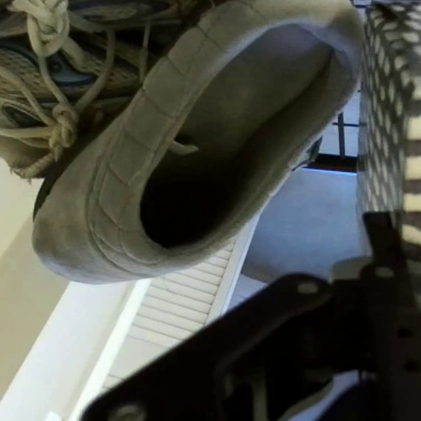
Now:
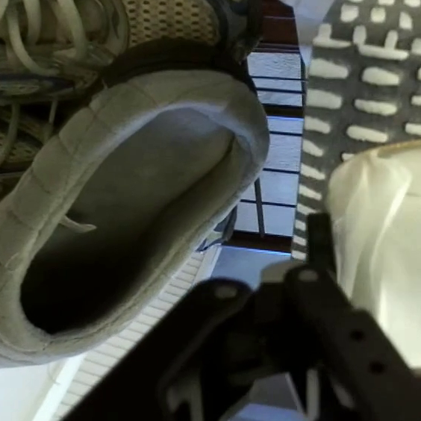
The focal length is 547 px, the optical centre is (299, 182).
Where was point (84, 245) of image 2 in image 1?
[187, 166]
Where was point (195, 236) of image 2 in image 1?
[292, 156]
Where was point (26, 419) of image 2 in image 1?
[104, 337]
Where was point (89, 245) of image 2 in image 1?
[191, 165]
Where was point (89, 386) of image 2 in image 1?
[157, 308]
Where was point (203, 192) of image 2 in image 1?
[299, 111]
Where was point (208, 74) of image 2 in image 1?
out of view
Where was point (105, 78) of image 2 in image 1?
out of view
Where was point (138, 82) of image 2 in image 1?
out of view
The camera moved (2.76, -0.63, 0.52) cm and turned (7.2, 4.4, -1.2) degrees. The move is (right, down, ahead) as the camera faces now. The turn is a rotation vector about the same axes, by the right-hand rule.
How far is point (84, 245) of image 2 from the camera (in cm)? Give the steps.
Same point in image 1: (187, 166)
Lens distortion: small
Without the rotation = (187, 166) rotated by (-7.2, -4.4, 1.2) degrees = (141, 232)
Disparity in x = 141 - 84 = 57 px
Pixels from centre = 141 - 299 = -158 px
Depth = (focal length × move right - pixels from centre × move ahead) / disparity = (547 × 2.76 - (-158) × 0.52) / 57 = (1509.72 - (-82.16)) / 57 = 1591.88 / 57 = 27.9 cm
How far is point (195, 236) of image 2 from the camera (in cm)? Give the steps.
Same point in image 1: (292, 156)
Lens distortion: small
Without the rotation = (292, 156) rotated by (-7.2, -4.4, 1.2) degrees = (250, 224)
Disparity in x = 250 - 195 = 55 px
Pixels from centre = 250 - 299 = -49 px
Depth = (focal length × move right - pixels from centre × move ahead) / disparity = (547 × 2.76 - (-49) × 0.52) / 55 = (1509.72 - (-25.48)) / 55 = 1535.2 / 55 = 27.9 cm
